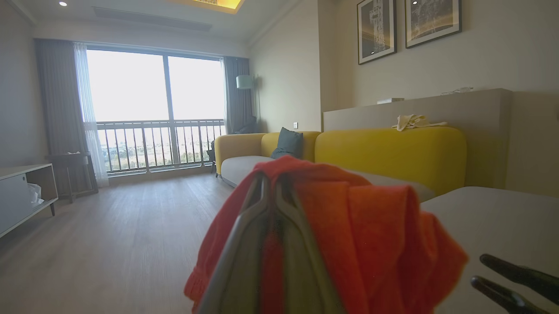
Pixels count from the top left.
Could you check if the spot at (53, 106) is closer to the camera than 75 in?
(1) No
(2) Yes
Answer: (1) No
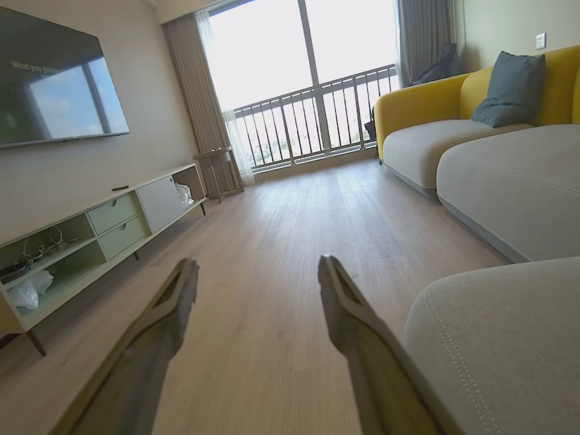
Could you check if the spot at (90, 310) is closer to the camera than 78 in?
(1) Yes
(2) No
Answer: (1) Yes
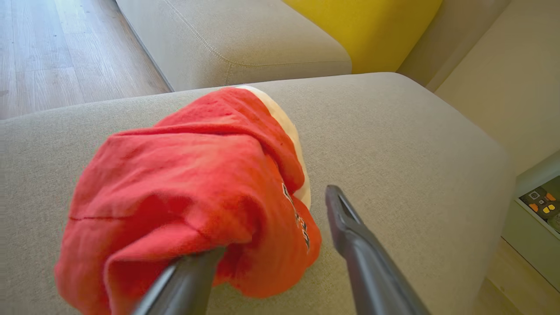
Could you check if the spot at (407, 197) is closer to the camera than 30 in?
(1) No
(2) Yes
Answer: (2) Yes
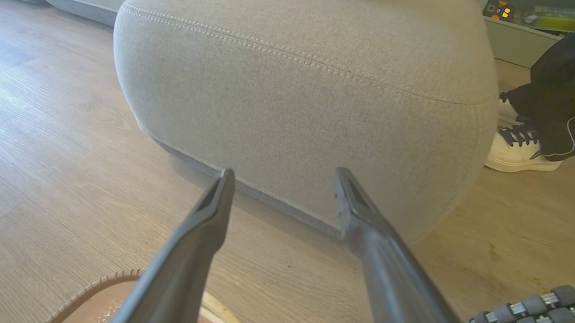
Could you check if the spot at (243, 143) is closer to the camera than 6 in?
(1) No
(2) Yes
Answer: (1) No
